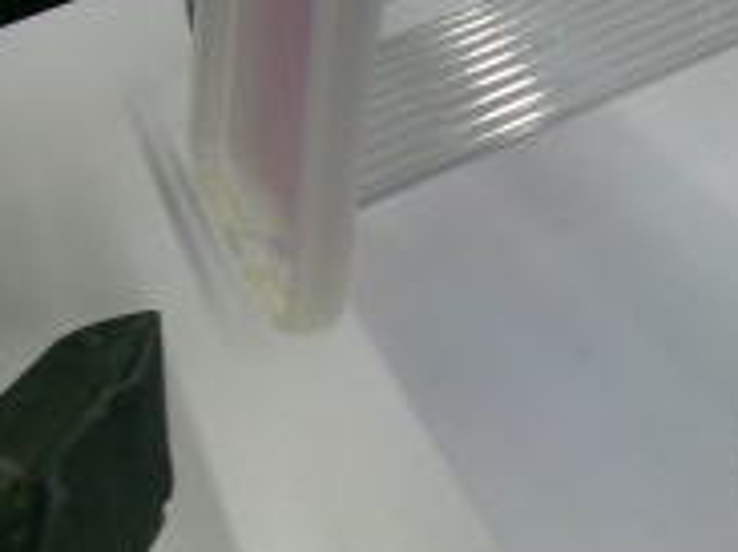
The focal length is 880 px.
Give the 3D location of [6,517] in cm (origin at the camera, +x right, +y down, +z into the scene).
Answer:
(-2.7, 1.8, 6.6)

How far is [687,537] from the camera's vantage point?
201 millimetres

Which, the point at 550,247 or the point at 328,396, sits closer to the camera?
the point at 328,396

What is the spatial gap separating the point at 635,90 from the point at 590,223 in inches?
2.82

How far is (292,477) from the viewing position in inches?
9.26

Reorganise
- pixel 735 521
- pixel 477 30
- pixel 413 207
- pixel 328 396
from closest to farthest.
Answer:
pixel 735 521 < pixel 328 396 < pixel 413 207 < pixel 477 30

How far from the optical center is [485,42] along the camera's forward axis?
0.363 m

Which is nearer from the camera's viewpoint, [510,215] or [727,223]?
[727,223]

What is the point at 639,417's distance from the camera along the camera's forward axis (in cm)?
22.7

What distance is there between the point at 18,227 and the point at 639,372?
0.236m

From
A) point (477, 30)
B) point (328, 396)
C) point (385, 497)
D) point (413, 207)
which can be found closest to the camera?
point (385, 497)

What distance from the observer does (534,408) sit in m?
0.235

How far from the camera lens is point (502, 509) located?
216mm

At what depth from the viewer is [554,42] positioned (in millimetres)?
354

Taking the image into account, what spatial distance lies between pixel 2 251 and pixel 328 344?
14.4 centimetres

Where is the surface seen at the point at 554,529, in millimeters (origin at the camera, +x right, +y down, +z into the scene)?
(45, 62, 209)

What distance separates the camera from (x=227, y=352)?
27.3 centimetres

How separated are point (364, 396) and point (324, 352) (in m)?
0.023

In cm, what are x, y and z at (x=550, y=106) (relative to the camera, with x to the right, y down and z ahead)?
(6.7, -6.2, 32.5)

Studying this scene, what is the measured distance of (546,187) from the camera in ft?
0.971

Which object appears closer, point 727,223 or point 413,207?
point 727,223

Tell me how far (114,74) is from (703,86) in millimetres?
254

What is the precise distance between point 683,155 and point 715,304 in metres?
0.067
